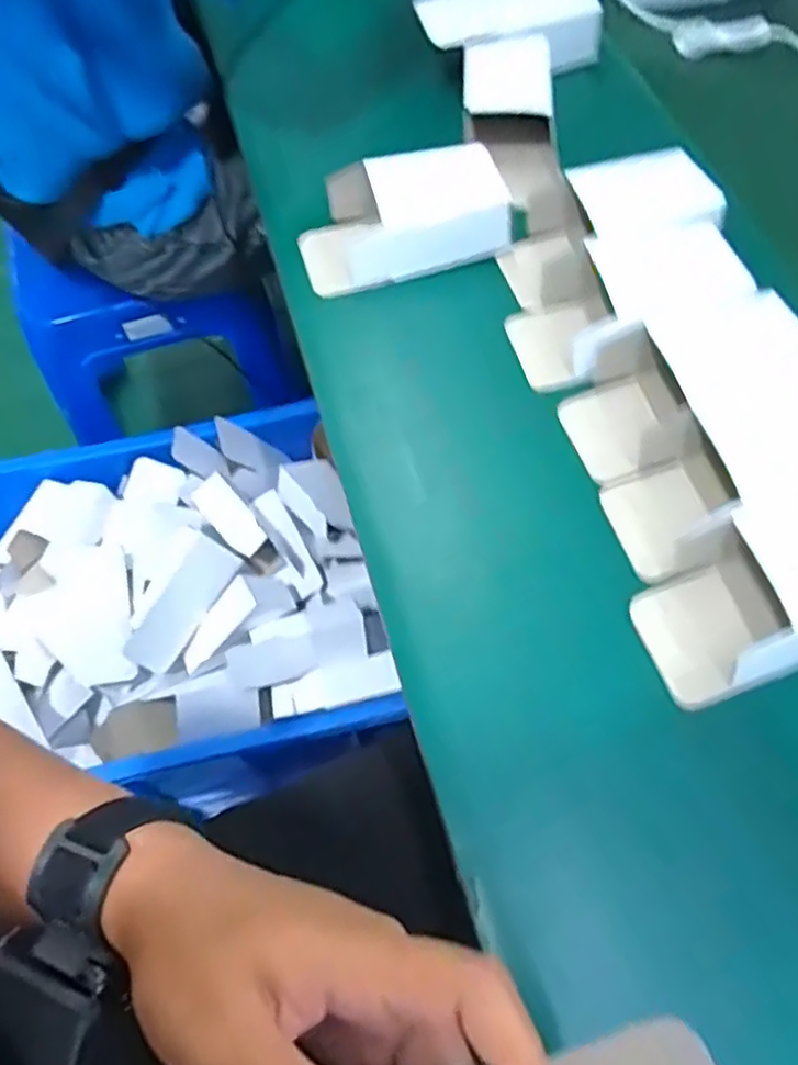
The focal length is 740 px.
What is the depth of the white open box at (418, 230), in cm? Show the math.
Edge pixels: (297, 244), (511, 193)
Real span ~ 15.5 cm
Span in pixels = sqrt((511 - 297)**2 + (244 - 193)**2) = 220 px
Distance = focal length * real span / span in pixels = 740 * 15.5 / 220 = 52.1 cm
